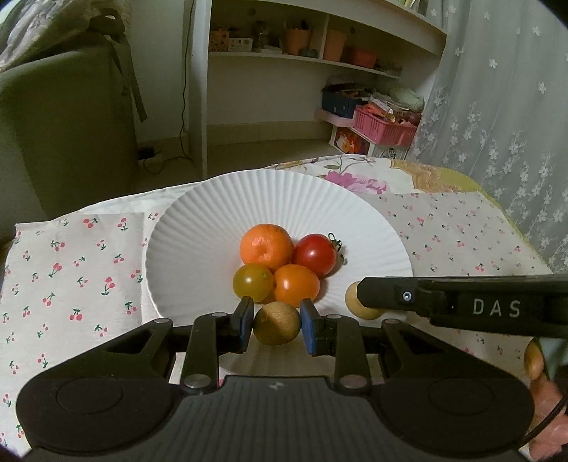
Operator: Please verify whether the lens is less than 2 meters from point [224, 71]. True or false?
Robot: True
Operator: Point [240, 155] is how far from the camera? Use meters. Just the number.
Robot: 1.094
Operator: Could you check which is nearer to the camera, point [80, 119] or point [439, 169]?
Robot: point [80, 119]
Operator: How far from point [240, 155] is point [152, 139]? Use meters. Just the number.
Robot: 0.392
Operator: camera to point [220, 146] distance pls
Use meters. Just the number.
Robot: 1.132
Operator: Which is nearer to the camera, would you say: point [152, 139] or point [209, 146]?
Robot: point [152, 139]
